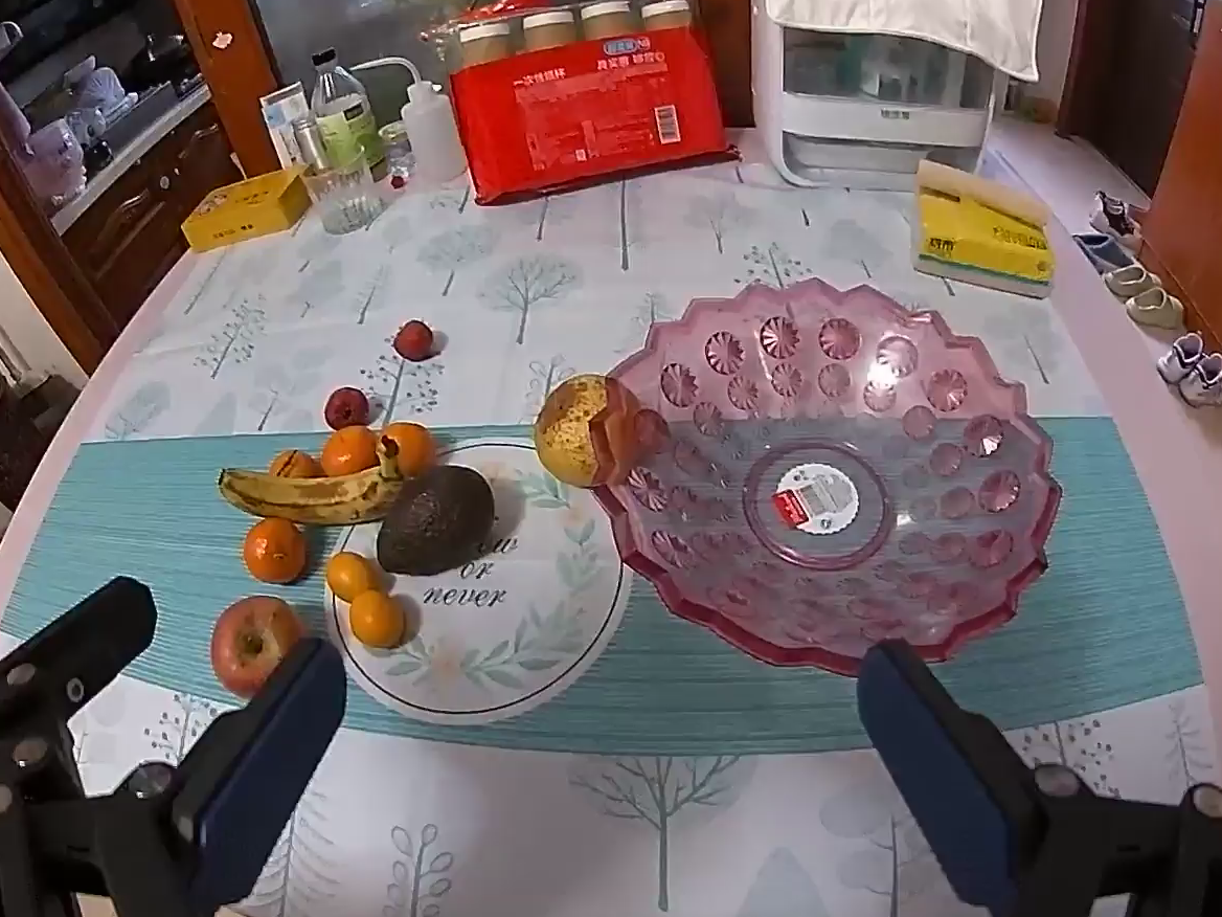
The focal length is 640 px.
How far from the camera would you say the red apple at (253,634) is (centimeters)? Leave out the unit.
32.2
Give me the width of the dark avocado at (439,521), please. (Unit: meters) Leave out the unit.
0.068
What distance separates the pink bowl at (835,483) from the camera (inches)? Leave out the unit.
15.6
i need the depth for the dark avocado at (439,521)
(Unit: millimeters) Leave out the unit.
366
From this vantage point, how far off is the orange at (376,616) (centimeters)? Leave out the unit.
35.3
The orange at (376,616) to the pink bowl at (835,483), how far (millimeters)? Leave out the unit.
298
